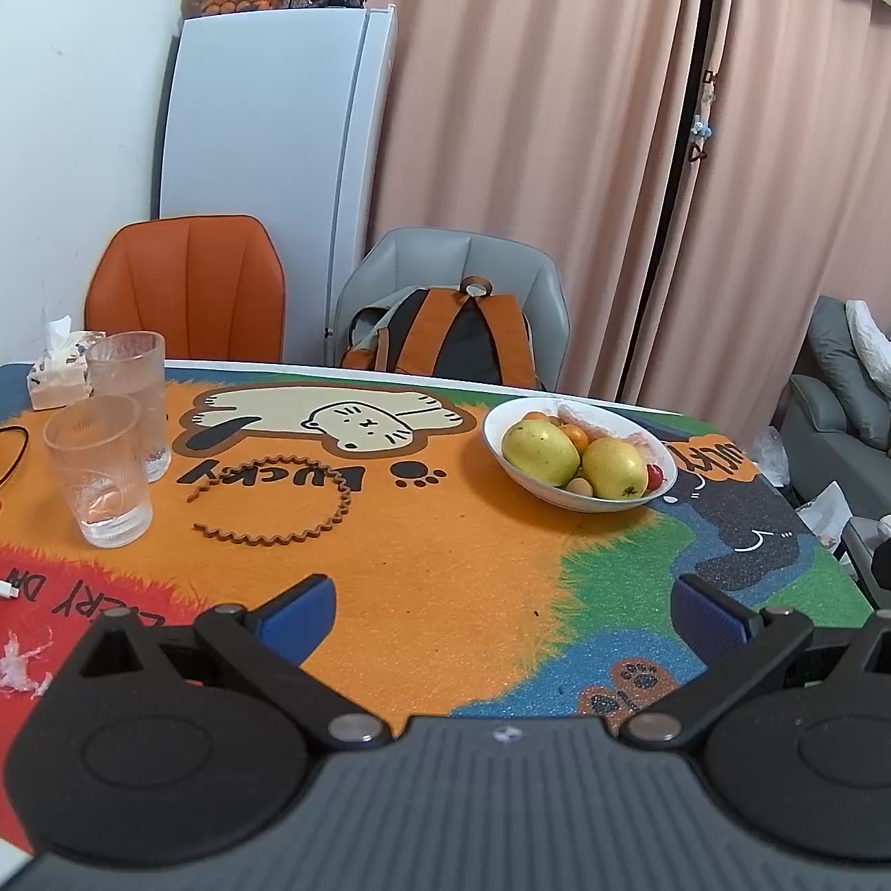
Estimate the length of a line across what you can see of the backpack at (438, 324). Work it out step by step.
Actual size ≈ 34.3 cm
Opposite edges: (355, 315), (529, 335)
Apparent size = √((529 - 355)² + (335 - 315)²) = 175 px
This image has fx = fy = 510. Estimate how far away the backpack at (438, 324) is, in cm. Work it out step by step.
Depth = focal length × actual size / apparent size = 510 × 34.3 / 175 = 100.0 cm
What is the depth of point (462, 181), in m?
1.50
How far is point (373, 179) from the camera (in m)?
1.43
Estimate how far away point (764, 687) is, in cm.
7.1
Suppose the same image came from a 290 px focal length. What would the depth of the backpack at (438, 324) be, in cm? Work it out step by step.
Depth = focal length × actual size / apparent size = 290 × 34.3 / 175 = 56.8 cm
